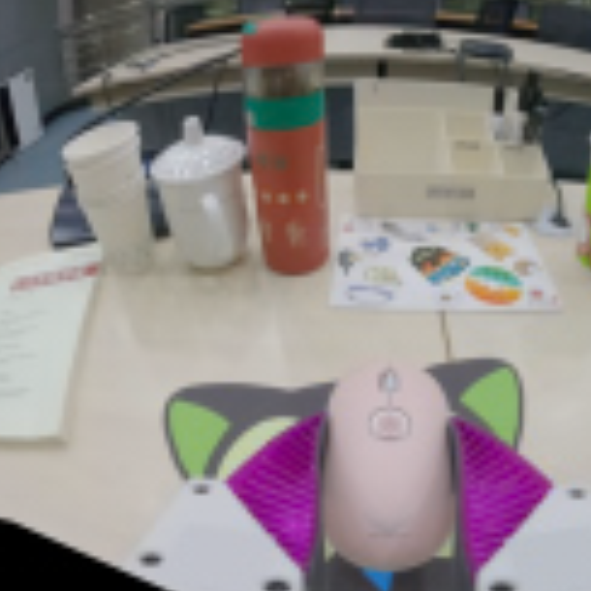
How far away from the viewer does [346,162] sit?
8.130ft

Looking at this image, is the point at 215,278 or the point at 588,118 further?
the point at 588,118

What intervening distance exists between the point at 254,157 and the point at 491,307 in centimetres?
23.8

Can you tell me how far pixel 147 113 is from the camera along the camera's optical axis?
6.084ft

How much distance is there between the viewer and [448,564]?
0.190m

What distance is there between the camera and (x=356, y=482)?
127mm

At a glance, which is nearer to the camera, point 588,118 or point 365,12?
point 588,118

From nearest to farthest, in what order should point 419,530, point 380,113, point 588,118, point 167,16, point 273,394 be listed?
1. point 419,530
2. point 273,394
3. point 380,113
4. point 588,118
5. point 167,16

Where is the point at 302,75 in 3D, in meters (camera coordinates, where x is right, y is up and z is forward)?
(-0.001, 0.161, 0.284)

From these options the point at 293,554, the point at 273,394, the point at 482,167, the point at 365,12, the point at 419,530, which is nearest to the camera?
the point at 293,554

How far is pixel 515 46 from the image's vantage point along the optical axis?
1.474 metres

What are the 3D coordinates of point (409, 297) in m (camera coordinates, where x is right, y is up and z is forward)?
(0.098, -0.003, 0.358)

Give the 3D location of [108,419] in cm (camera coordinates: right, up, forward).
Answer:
(-14.7, -9.4, 29.1)

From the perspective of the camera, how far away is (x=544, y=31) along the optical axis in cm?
209.6

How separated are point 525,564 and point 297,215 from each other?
0.320 metres

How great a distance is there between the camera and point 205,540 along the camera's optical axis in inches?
3.21

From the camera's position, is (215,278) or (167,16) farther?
(167,16)

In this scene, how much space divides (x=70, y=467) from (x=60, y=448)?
0.020 m

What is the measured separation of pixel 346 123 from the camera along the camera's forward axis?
2.357 m

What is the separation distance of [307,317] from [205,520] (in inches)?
10.60

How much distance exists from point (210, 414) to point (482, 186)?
348 millimetres

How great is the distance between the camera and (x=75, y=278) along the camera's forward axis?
1.358ft

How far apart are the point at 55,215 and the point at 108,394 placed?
0.301 meters
